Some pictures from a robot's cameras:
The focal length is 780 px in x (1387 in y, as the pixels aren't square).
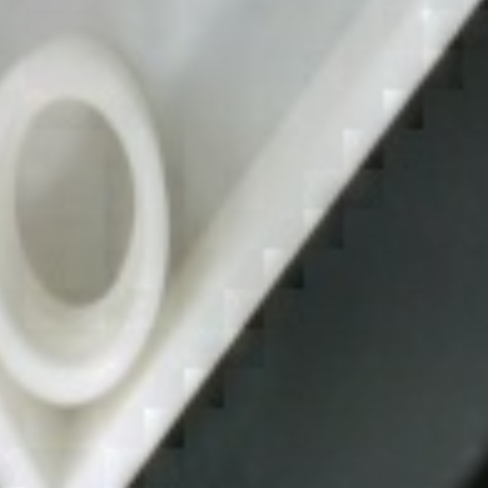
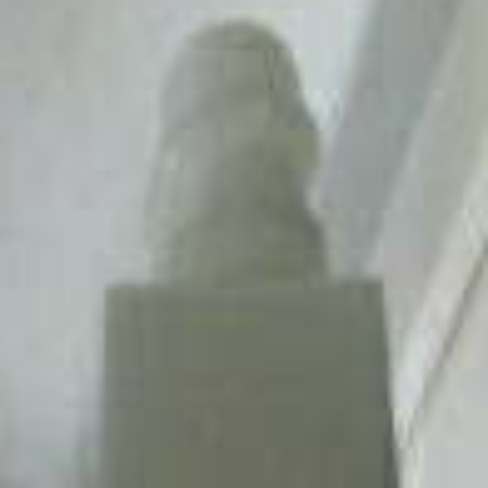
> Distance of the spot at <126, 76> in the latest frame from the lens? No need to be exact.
0.16 m, roughly.
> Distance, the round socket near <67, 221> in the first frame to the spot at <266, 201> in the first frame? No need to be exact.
The distance is about 0.04 m.
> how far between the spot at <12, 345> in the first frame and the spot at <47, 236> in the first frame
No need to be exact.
Approximately 0.03 m.
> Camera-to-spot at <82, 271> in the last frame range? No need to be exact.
0.17 m.
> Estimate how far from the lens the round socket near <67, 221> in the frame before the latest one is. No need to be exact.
It's about 0.15 m away.
